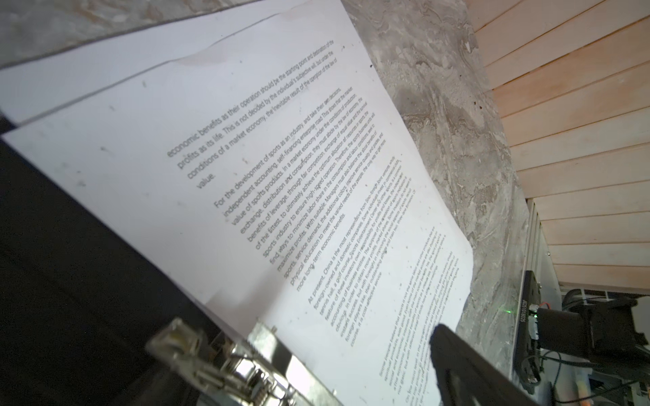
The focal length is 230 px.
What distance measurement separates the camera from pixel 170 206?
0.10 m

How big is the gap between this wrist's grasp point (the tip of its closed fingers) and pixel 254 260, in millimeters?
48

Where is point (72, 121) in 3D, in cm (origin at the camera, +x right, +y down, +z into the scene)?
(-9.1, -3.0, 8.4)

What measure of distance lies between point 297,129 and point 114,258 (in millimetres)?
109

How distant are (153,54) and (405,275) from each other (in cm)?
21.5

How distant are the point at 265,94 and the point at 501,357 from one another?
43.5 centimetres

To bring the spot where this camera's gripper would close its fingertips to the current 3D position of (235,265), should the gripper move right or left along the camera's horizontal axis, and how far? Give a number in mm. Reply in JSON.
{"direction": "left", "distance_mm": 40}

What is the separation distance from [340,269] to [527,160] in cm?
64.3

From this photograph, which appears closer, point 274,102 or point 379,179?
point 274,102

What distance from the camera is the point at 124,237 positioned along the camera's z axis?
0.290ft

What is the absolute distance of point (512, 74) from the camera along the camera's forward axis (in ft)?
1.57

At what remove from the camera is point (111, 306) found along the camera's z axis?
0.08m

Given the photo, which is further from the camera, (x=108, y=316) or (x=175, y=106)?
(x=175, y=106)

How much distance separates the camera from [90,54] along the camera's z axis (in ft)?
0.29

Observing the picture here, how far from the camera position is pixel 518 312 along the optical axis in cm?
39.1

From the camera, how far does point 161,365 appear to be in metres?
0.07

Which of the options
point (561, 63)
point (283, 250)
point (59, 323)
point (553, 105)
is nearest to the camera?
point (59, 323)

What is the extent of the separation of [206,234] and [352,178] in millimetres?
107

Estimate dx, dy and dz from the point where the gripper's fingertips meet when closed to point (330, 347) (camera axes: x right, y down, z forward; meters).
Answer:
(0.008, 0.029, 0.046)

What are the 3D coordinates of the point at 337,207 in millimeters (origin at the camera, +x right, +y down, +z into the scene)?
(13, -1, 158)

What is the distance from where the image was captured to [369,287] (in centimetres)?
16.8

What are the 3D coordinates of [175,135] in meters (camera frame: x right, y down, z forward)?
(-0.065, -0.031, 0.104)

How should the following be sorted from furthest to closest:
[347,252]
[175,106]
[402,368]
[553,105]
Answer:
1. [553,105]
2. [402,368]
3. [347,252]
4. [175,106]

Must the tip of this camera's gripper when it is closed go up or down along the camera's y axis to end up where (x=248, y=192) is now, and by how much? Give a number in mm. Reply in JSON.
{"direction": "up", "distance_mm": 59}

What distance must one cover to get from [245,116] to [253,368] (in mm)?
121

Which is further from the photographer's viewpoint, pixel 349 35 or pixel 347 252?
pixel 349 35

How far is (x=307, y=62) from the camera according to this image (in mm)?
158
